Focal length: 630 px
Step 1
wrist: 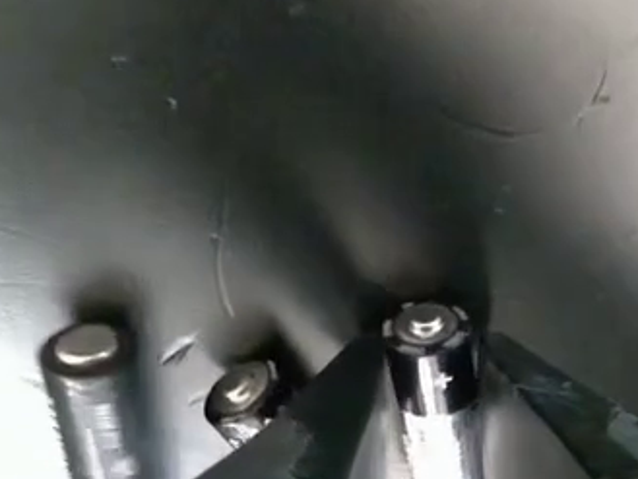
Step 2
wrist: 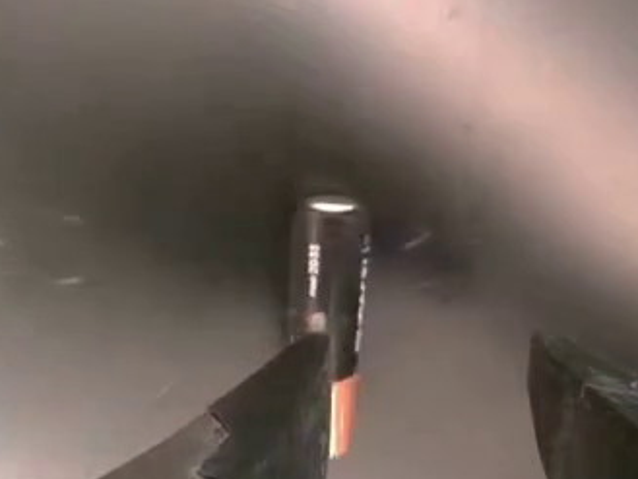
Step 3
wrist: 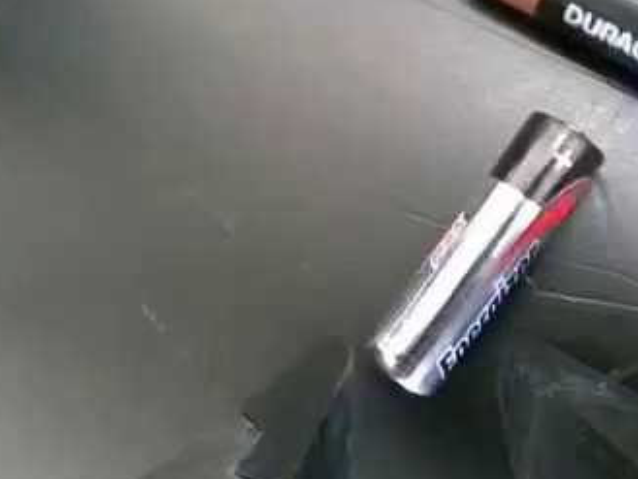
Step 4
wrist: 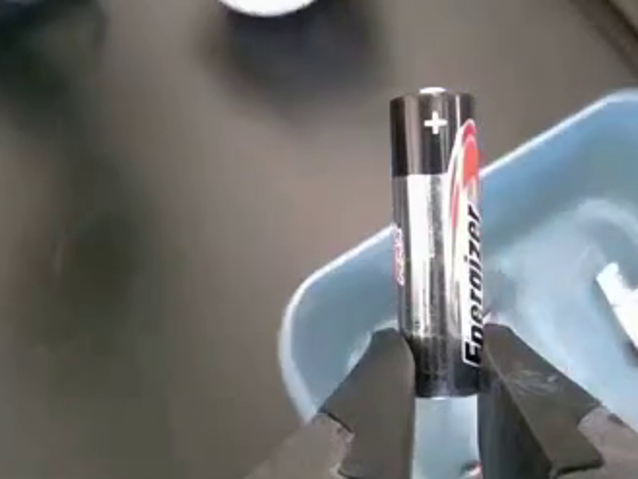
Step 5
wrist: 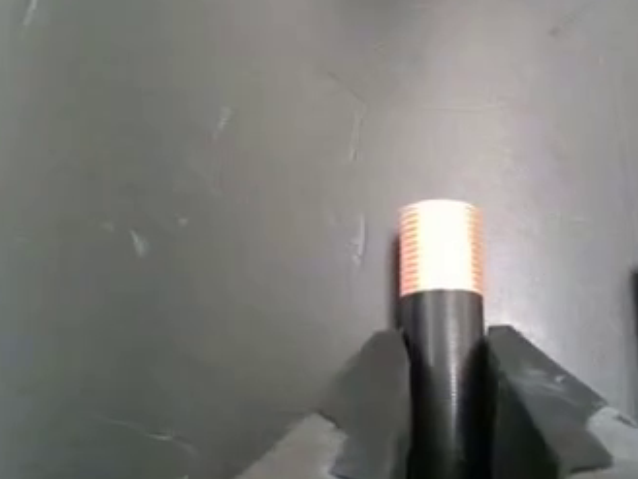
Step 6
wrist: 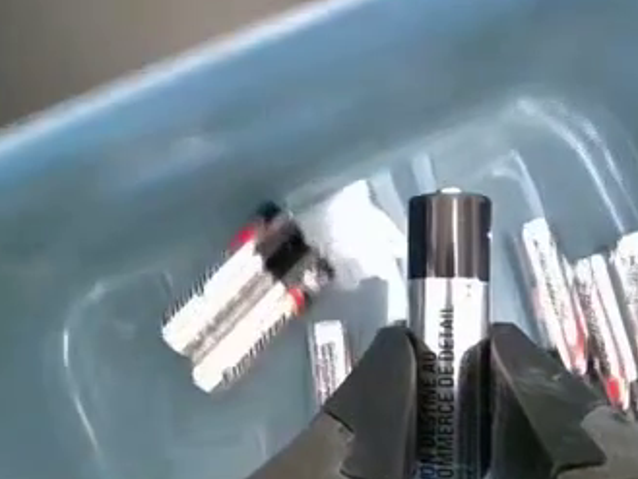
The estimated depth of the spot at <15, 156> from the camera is 11 centimetres.
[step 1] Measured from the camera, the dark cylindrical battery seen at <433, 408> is 10 centimetres away.
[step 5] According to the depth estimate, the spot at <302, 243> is 10 centimetres from the camera.
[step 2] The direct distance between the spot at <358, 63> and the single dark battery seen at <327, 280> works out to 4 centimetres.
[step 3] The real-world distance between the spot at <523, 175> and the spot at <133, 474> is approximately 9 centimetres.
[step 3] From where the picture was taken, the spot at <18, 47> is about 14 centimetres away.
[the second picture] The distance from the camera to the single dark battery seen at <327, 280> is 12 centimetres.
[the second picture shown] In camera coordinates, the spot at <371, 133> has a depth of 12 centimetres.
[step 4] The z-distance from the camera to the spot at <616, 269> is 31 centimetres.
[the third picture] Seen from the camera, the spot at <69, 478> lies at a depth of 13 centimetres.
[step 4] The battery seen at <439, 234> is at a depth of 10 centimetres.
